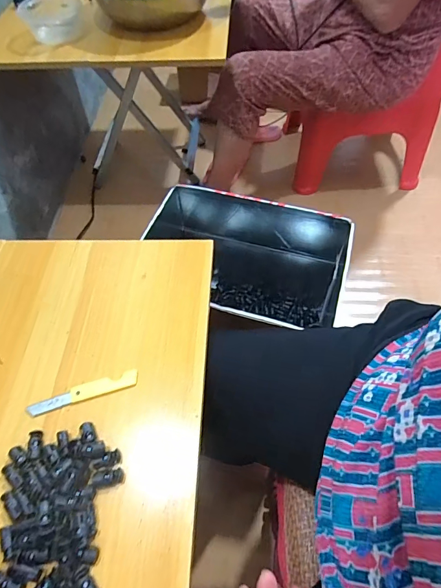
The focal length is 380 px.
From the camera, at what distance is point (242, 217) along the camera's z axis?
0.964 metres

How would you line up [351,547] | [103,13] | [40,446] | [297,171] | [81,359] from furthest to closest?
[297,171], [103,13], [81,359], [40,446], [351,547]

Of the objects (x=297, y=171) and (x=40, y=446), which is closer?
(x=40, y=446)

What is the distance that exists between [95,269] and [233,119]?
63.7 centimetres

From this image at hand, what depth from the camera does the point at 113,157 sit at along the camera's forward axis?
128.8cm

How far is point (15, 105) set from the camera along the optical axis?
43.84 inches

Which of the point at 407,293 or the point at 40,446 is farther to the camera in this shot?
the point at 407,293

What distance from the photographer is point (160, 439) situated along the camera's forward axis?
1.272ft

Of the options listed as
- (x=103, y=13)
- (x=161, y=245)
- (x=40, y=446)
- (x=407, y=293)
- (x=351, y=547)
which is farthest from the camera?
(x=407, y=293)

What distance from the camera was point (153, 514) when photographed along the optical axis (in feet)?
1.153

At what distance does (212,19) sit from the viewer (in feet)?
2.984

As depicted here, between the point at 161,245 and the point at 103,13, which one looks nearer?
the point at 161,245

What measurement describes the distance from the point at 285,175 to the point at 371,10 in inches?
21.13

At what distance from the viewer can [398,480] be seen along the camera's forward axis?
0.237 m

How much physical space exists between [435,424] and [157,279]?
0.354 meters

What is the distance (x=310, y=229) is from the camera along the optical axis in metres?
0.832

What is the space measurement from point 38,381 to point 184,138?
1289 millimetres

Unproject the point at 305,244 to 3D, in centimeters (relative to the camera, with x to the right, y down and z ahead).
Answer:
(19.1, -11.2, 85.8)

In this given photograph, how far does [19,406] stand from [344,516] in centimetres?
33.3

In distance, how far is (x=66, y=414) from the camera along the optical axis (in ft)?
1.312

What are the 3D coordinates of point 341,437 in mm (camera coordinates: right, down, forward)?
(98, 116, 311)

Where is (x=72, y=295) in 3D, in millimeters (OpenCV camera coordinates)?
(-185, 2, 477)

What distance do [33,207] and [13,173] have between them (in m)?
0.115
